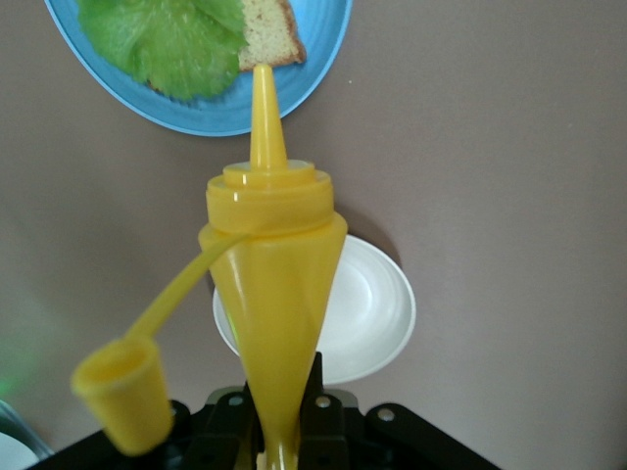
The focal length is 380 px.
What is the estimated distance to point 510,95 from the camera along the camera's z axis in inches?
11.42

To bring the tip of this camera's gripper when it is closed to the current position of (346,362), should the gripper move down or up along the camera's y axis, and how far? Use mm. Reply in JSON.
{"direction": "down", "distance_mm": 81}

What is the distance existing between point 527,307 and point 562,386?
141 millimetres

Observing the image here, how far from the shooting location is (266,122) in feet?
0.34

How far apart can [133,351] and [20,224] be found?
0.37m

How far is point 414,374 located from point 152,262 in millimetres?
321

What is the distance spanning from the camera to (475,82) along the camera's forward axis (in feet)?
0.94

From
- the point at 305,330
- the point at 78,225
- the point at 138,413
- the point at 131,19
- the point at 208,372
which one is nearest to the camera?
the point at 138,413

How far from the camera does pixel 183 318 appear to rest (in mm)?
417

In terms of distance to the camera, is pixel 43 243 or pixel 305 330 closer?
pixel 305 330

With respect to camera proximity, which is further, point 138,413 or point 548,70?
point 548,70

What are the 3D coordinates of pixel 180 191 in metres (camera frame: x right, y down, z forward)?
(-0.122, -0.041, 0.342)

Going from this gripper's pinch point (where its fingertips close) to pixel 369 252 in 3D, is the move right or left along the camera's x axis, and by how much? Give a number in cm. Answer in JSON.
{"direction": "right", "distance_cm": 5.9}

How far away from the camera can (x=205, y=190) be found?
1.116ft

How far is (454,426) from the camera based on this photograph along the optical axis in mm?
496

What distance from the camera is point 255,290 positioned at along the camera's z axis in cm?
9.9

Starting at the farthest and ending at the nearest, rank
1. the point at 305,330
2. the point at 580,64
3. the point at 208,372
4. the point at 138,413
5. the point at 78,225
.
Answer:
the point at 208,372
the point at 78,225
the point at 580,64
the point at 305,330
the point at 138,413

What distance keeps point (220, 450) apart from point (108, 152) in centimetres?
30.9

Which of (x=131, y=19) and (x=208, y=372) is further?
(x=208, y=372)

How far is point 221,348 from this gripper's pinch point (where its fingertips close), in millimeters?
299

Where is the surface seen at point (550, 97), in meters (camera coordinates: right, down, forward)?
(0.181, -0.108, 0.290)

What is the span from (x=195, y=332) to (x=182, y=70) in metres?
0.28

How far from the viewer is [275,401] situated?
0.11m

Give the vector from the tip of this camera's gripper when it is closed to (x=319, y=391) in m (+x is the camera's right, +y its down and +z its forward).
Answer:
(0.012, -0.008, -0.038)

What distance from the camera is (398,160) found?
0.32 m

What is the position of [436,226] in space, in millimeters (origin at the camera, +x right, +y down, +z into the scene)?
(111, -9, 349)

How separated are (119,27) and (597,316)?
0.50m
